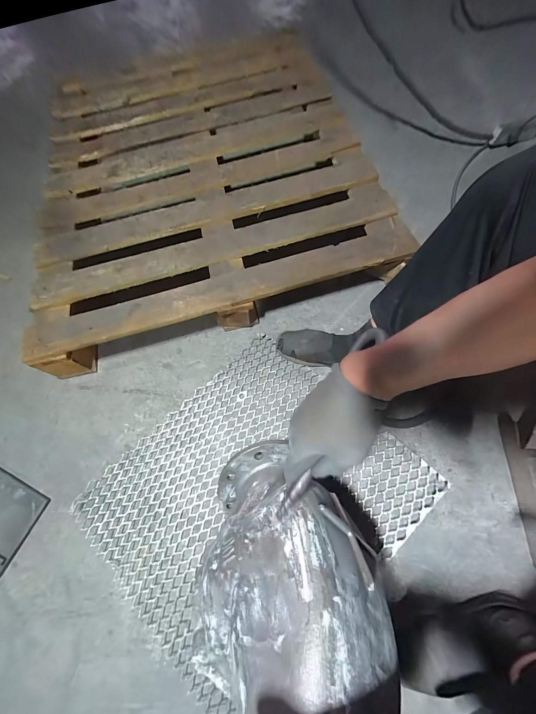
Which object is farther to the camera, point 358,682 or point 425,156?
point 425,156

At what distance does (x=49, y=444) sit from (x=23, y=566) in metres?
0.249

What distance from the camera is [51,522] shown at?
586 mm

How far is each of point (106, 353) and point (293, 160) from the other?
2.797ft

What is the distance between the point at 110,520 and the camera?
1.894 ft

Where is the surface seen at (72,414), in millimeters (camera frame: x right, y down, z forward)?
(-511, 149, 687)

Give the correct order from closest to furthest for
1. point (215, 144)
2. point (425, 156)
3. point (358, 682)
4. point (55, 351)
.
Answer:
point (358, 682), point (55, 351), point (215, 144), point (425, 156)

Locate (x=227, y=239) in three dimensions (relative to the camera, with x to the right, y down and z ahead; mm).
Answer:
(-108, -318, 710)

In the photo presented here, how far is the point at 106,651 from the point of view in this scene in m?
0.507

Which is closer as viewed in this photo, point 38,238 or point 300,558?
point 300,558

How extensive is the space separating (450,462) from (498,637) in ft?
0.924

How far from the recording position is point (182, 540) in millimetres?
568

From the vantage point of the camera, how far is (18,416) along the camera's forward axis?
2.268 ft

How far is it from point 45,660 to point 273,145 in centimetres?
159.1

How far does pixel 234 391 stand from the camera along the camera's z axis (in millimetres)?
685

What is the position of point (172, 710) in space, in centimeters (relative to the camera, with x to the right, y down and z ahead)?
(-17.3, 64.1, 47.7)

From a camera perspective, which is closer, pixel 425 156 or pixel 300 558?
pixel 300 558

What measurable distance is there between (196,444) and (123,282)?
18.00 inches

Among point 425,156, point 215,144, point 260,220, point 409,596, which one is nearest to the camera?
point 409,596

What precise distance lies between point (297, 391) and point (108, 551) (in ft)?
1.771

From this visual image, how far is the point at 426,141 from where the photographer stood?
1.055 metres

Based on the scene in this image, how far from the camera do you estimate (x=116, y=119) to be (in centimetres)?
96.4

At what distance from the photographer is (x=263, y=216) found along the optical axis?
0.768 m
